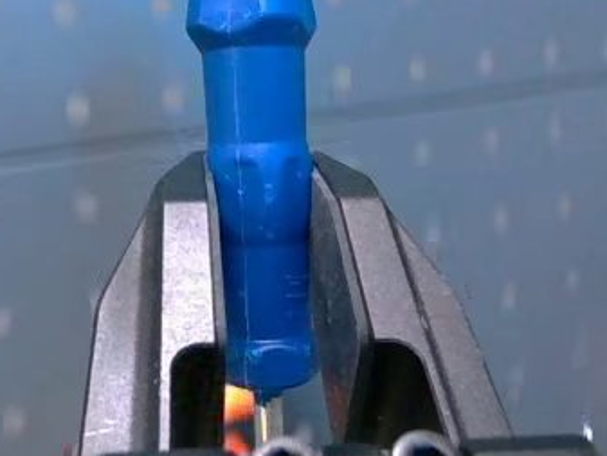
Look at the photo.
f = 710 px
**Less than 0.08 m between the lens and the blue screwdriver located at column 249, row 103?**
no

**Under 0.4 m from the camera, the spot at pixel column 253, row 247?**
yes

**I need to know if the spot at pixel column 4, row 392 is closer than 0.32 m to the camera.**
yes

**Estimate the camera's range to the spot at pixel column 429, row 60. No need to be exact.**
roughly 0.21 m

